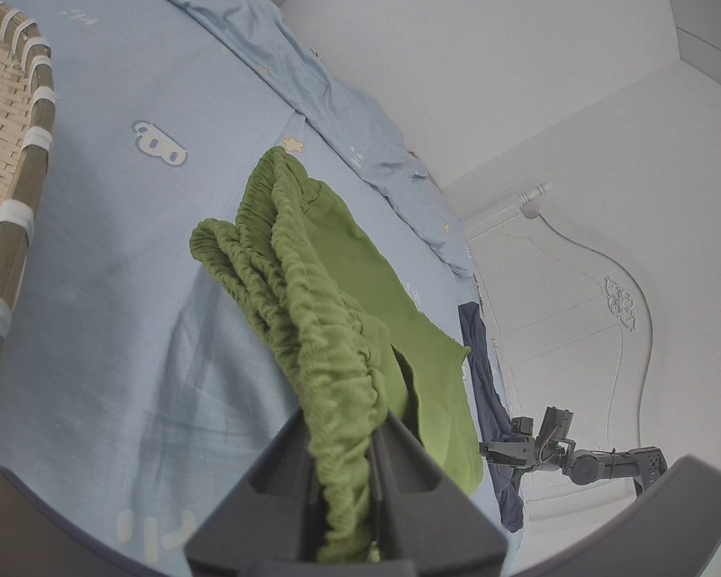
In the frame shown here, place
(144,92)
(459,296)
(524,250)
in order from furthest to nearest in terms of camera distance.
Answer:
(524,250), (459,296), (144,92)

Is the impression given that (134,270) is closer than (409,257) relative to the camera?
Yes

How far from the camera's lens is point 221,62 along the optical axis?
0.233 m

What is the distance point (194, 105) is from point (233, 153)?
0.070 meters

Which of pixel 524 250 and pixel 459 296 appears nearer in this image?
pixel 459 296

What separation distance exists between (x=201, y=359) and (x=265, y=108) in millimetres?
335

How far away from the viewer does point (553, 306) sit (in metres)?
0.880

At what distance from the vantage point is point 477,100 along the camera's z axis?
117.6 centimetres

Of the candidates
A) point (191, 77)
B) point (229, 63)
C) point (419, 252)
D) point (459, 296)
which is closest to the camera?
point (191, 77)

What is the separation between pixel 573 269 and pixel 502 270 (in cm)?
32.2

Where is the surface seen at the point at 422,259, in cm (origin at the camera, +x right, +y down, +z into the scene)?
(14.7, -6.6, 57.5)

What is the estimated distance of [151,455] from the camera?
0.271ft

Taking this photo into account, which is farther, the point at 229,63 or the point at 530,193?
the point at 530,193

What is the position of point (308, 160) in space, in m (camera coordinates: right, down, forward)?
(-0.072, -0.182, 0.320)

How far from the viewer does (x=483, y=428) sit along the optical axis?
0.502 meters

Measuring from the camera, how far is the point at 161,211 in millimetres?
130

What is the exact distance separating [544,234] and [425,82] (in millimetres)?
1027

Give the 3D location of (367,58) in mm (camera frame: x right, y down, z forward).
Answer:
(58, -1196, 991)

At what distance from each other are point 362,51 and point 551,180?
1237 mm

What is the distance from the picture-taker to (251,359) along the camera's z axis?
0.501 ft

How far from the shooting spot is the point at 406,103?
47.45 inches

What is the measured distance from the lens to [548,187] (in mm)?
1089

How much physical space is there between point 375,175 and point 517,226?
3.288 ft
